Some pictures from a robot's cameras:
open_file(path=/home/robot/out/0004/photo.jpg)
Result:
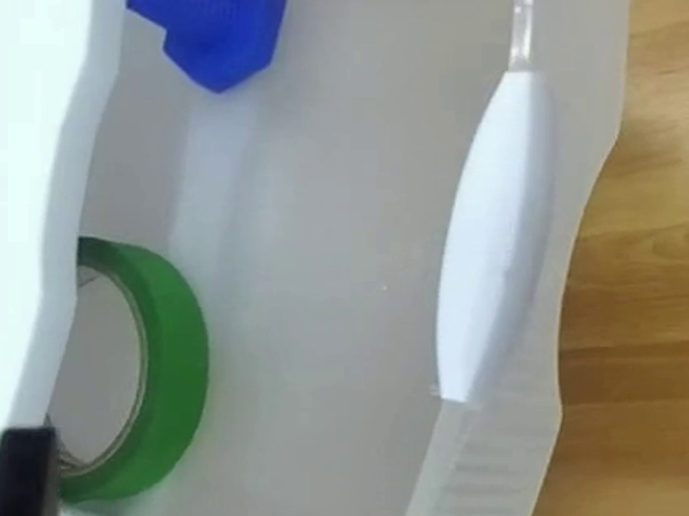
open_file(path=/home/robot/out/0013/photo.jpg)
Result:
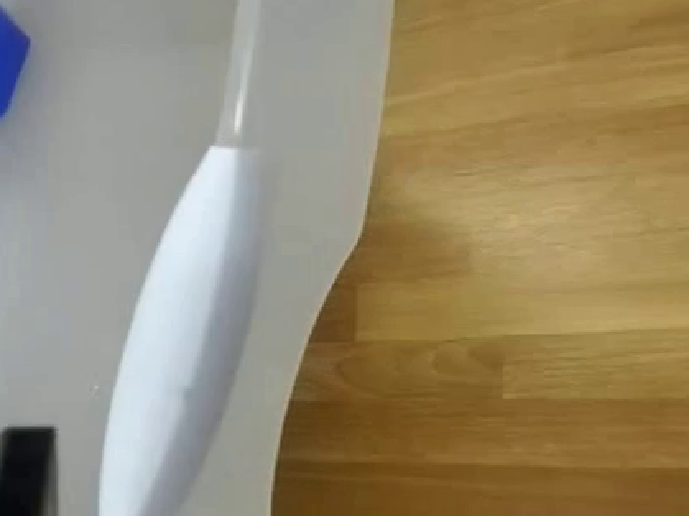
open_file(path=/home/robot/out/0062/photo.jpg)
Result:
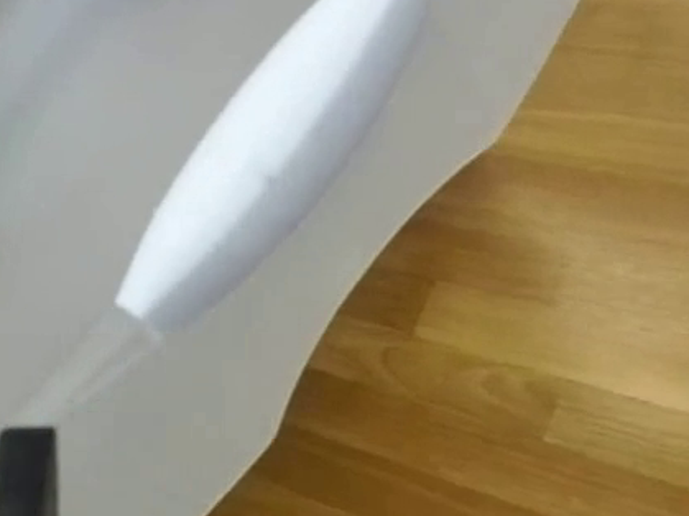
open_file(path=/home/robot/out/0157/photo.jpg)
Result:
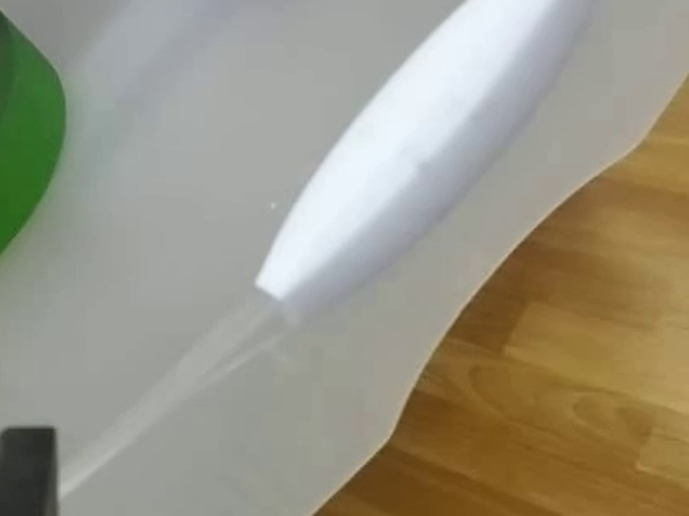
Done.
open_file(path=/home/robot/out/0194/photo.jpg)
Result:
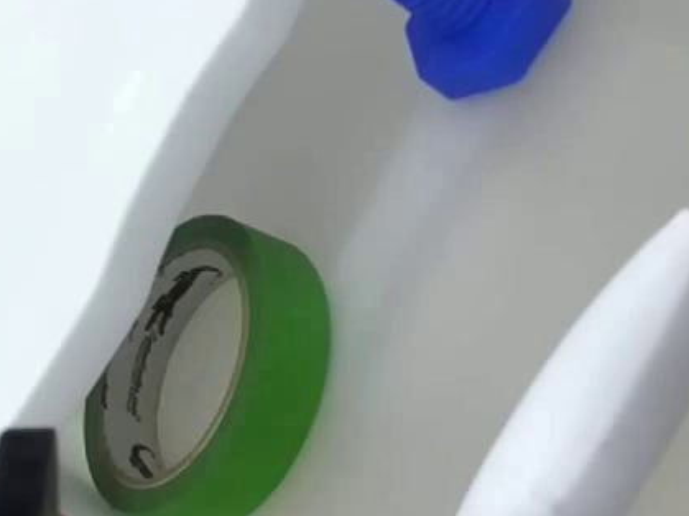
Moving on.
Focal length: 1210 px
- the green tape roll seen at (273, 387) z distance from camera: 0.371 m
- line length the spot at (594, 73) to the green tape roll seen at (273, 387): 0.129 m
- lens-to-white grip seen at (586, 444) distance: 0.214 m
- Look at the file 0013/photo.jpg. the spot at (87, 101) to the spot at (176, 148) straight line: 0.043 m
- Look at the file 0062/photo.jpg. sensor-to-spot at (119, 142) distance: 0.344 m
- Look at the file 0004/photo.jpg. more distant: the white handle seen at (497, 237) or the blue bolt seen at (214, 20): The blue bolt
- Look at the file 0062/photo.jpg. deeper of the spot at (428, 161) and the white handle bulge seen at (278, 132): The spot at (428, 161)
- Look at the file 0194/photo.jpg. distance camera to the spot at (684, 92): 0.317 m
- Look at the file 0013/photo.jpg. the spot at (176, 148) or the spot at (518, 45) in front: The spot at (176, 148)
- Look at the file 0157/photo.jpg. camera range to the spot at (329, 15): 0.355 m
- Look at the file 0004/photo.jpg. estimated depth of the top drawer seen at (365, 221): 0.434 m
